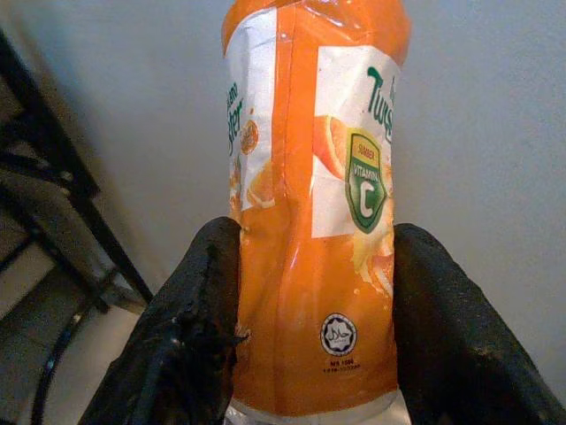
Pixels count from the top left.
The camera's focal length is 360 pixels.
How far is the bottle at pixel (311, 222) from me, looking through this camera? Close to 7.3 cm.
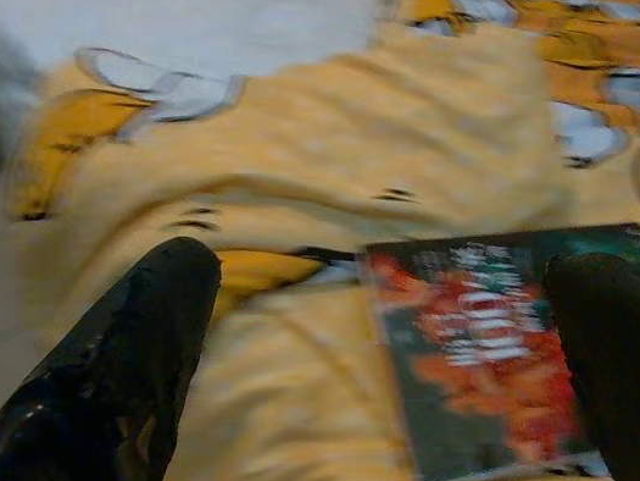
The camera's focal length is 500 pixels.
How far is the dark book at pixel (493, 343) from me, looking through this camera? Close to 25.8 cm.
